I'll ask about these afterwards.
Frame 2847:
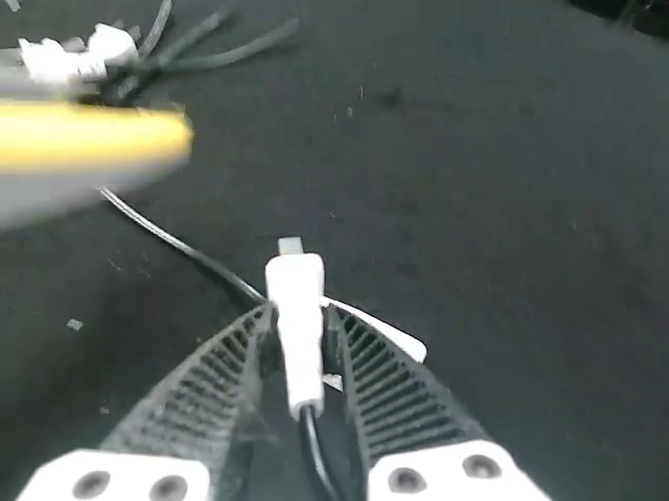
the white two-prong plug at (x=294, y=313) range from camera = 115 millimetres
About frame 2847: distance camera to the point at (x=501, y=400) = 200 millimetres
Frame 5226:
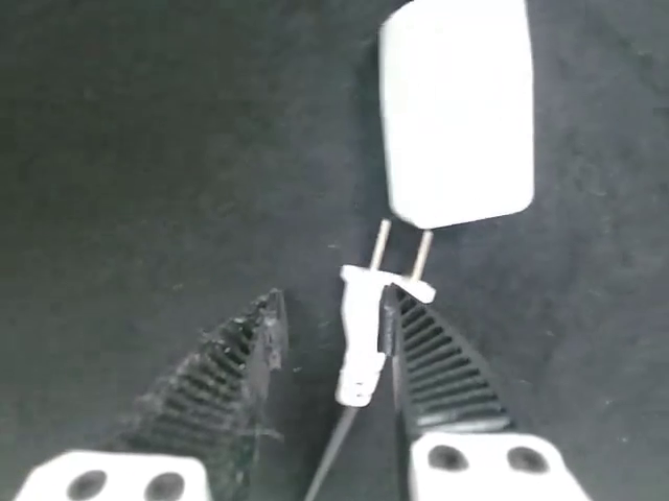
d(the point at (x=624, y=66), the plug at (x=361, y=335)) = 100 millimetres
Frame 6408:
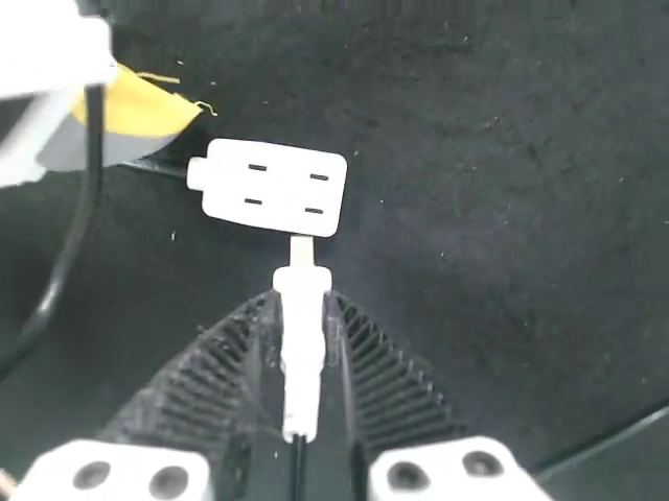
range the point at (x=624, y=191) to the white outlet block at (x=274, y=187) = 137 millimetres
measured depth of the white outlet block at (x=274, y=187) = 166 millimetres
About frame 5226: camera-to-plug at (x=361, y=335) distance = 131 millimetres
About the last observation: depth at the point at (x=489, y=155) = 183 millimetres
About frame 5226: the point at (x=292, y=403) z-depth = 134 millimetres
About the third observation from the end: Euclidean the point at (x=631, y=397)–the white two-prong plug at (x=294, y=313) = 174 millimetres
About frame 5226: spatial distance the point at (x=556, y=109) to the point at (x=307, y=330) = 88 millimetres
